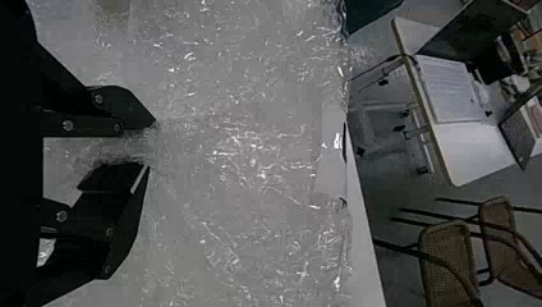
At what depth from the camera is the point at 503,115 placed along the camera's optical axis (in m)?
1.142

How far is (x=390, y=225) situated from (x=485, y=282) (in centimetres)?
51.8

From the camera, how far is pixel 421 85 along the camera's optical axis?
0.883m

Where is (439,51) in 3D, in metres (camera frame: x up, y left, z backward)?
(0.344, -0.562, -0.944)

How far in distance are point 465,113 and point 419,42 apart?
300 millimetres

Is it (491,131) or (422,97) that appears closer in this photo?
(422,97)

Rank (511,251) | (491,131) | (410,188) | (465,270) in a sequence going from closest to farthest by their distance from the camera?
1. (491,131)
2. (465,270)
3. (511,251)
4. (410,188)

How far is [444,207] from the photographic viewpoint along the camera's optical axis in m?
2.070

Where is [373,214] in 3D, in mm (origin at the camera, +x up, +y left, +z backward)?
(-374, -593, -1666)

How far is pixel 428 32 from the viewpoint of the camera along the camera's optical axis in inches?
40.51

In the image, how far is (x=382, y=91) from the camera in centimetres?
197.0

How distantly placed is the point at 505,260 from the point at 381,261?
0.620 m

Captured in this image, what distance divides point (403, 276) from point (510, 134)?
0.979 metres

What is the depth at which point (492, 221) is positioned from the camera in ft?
4.913

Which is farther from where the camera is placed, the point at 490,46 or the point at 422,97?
the point at 490,46

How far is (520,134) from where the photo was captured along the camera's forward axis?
1213mm

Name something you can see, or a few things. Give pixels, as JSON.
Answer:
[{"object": "bubble wrap", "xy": [256, 154]}]

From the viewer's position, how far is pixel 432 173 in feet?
6.546
